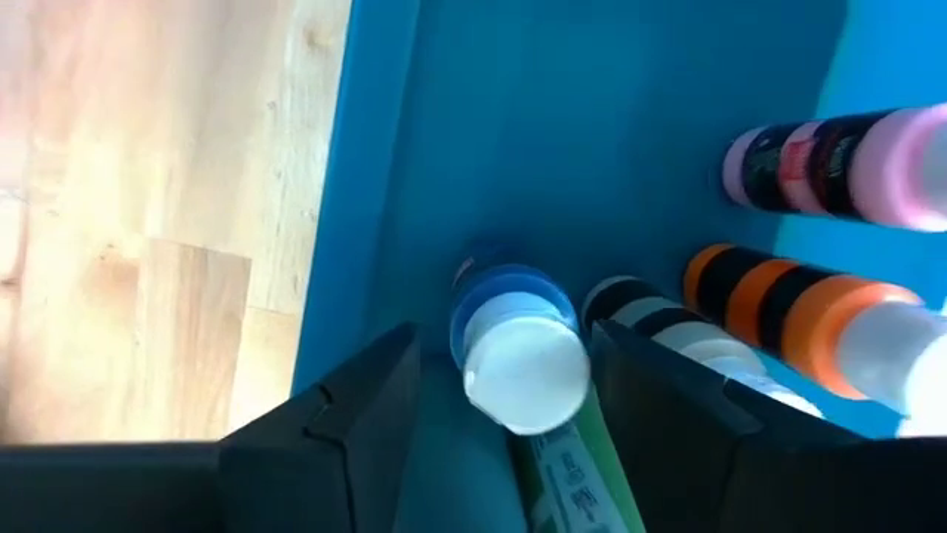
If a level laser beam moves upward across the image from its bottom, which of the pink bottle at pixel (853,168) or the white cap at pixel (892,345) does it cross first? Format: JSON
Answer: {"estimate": "the white cap"}
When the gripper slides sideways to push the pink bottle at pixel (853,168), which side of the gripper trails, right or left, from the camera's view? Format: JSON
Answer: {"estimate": "left"}
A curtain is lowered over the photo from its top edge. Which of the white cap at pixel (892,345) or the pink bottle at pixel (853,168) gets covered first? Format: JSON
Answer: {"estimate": "the pink bottle"}
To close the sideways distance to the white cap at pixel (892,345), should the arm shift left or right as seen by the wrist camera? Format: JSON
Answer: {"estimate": "right"}
